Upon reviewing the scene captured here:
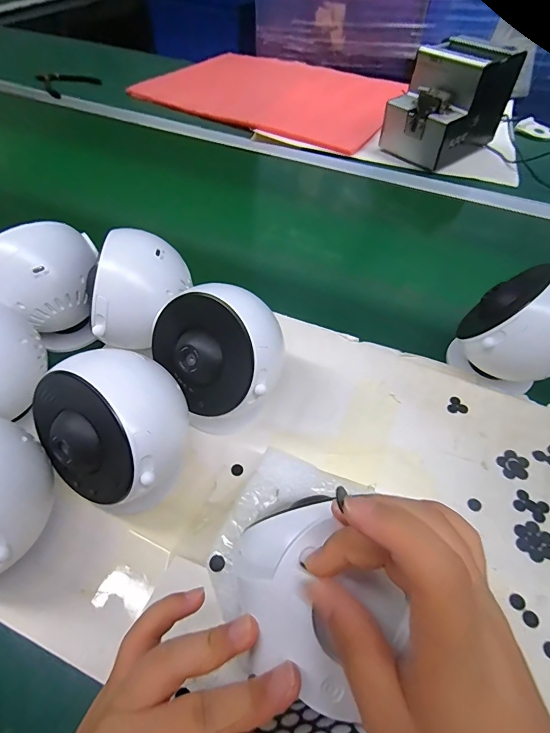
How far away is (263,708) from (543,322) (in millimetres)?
325

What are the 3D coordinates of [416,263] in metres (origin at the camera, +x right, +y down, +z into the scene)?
(0.441, -0.321, 1.221)

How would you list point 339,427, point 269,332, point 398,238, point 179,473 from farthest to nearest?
point 398,238, point 339,427, point 179,473, point 269,332

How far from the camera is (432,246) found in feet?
3.85

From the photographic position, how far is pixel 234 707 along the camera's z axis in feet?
0.53

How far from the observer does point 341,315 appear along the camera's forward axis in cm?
137.0

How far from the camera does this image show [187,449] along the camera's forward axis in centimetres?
34.3

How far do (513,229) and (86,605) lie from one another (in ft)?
4.03

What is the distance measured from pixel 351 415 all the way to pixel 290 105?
0.75m

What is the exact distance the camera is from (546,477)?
33.9 centimetres

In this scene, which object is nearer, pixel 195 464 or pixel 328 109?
pixel 195 464

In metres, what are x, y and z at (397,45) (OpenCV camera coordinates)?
(0.284, -0.744, 0.909)

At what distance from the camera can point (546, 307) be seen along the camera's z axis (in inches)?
12.50

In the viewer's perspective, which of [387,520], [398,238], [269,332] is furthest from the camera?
[398,238]

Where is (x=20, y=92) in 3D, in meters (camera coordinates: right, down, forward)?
(-0.557, -0.599, 0.859)

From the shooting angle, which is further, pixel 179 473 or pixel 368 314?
pixel 368 314

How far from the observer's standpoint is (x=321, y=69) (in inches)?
39.08

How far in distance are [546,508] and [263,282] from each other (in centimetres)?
119.9

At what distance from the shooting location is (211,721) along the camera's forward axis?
0.16 meters

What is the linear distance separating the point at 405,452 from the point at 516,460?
9.7 cm

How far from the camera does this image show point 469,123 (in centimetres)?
66.0

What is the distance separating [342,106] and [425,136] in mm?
272

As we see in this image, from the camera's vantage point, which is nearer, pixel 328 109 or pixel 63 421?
pixel 63 421
